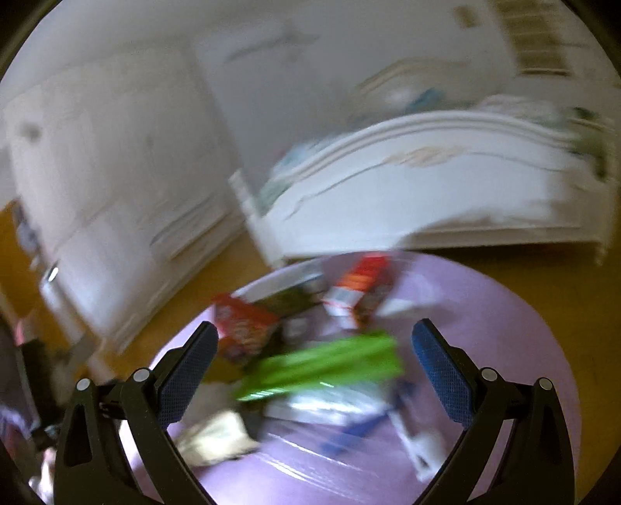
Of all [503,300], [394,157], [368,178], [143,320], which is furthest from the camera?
[143,320]

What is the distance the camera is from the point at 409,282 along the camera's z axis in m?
0.29

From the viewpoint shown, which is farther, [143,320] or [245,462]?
[143,320]

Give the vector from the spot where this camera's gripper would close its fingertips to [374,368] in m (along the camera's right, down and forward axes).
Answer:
(0.049, 0.051, 0.046)

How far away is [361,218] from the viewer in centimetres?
108.2

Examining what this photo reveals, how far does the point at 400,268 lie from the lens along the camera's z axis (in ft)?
1.05

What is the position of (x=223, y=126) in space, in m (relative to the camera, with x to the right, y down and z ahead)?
(-1.029, -1.558, 2.387)

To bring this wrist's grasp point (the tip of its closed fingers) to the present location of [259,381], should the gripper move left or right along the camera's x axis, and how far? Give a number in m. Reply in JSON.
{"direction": "left", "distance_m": 0.054}

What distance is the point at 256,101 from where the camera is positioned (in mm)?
2400

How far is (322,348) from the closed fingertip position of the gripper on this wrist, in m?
0.10

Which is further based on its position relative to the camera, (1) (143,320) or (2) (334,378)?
(1) (143,320)

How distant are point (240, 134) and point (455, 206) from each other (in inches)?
100.98

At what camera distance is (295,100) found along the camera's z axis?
2519mm

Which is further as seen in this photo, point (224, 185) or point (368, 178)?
point (224, 185)

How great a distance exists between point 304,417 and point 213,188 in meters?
2.57

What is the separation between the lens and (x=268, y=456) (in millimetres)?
166

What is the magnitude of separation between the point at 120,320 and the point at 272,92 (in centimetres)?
292.6

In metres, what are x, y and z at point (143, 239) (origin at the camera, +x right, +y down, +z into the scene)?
(-1.473, -0.168, 1.733)

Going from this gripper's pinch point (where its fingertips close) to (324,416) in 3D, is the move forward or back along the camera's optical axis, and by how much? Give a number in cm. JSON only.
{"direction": "forward", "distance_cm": 6.1}

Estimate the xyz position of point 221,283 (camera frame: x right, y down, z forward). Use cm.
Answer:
(-64.7, 17.6, 163.8)

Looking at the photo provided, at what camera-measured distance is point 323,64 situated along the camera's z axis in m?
2.33

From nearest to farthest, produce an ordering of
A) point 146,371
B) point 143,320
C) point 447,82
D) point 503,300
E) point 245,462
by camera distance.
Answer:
point 146,371, point 245,462, point 503,300, point 143,320, point 447,82

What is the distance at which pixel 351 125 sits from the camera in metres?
2.69

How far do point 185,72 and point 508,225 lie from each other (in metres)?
3.15

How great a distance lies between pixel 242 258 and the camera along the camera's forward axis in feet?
6.11

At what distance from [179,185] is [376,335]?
2.39m

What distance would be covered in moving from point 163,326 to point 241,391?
1.57m
